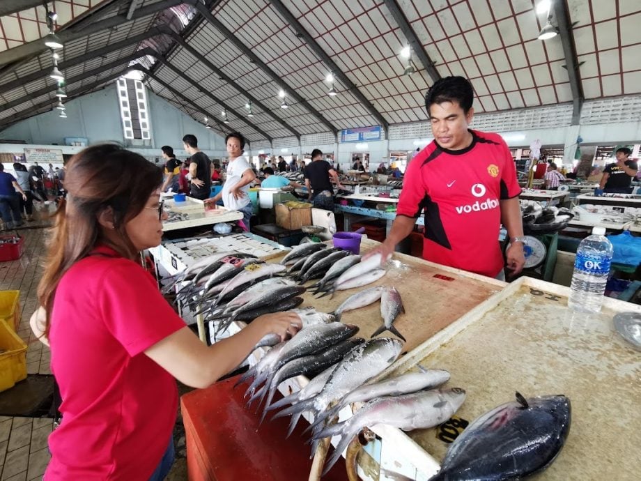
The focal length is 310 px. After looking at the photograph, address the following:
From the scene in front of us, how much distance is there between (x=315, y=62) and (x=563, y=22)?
10.3 metres

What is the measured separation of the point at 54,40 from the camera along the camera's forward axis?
743cm

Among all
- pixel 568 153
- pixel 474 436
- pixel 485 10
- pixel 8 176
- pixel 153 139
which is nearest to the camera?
pixel 474 436

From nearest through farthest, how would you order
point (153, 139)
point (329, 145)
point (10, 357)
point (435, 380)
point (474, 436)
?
1. point (474, 436)
2. point (435, 380)
3. point (10, 357)
4. point (329, 145)
5. point (153, 139)

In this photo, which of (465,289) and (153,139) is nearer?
(465,289)

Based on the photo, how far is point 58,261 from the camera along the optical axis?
3.18 feet

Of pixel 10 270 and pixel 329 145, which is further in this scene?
pixel 329 145

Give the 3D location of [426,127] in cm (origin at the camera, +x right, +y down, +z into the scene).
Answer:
(571, -608, 1683)

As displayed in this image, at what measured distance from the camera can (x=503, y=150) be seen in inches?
82.1

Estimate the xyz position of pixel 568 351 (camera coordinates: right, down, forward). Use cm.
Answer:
(89, 40, 112)

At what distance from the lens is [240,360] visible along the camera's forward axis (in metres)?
1.04

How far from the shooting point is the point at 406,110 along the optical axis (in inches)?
669

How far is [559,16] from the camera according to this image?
9.28m

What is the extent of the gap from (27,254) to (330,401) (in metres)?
9.20

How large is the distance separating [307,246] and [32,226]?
1205 cm

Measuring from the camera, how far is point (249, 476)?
1.22 metres

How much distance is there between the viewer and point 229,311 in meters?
1.57

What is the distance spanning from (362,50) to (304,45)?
3034mm

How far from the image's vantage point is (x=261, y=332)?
1132mm

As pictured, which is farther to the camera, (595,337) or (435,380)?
(595,337)

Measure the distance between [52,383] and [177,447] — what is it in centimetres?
170

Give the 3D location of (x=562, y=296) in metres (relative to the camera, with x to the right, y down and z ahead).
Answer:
(1.18, 0.27, 1.53)

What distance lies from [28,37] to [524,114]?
17.6 meters
